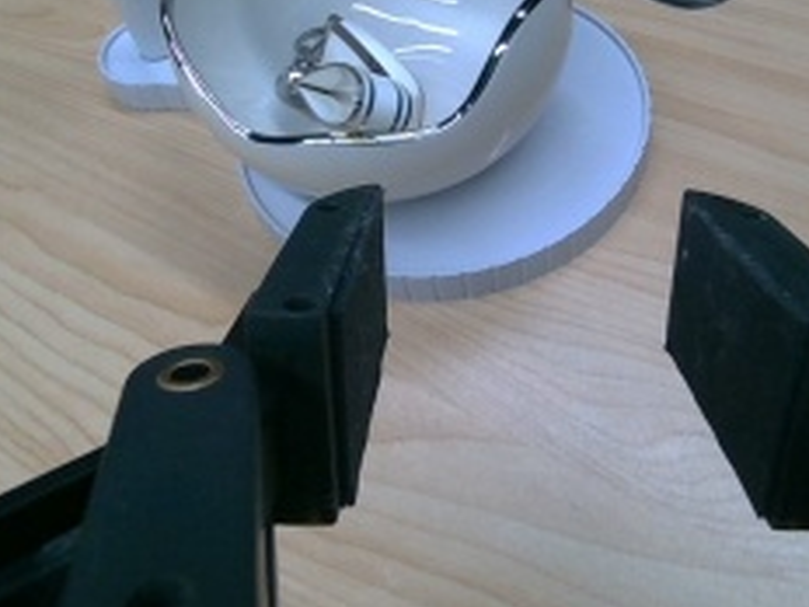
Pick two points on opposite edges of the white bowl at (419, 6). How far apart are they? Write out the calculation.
Actual size ≈ 13.2 cm
Edges: (165, 6), (570, 6)
Apparent size = 570 − 165 = 405 px
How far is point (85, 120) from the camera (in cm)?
35.1
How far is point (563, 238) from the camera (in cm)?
26.8
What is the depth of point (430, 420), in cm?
24.6
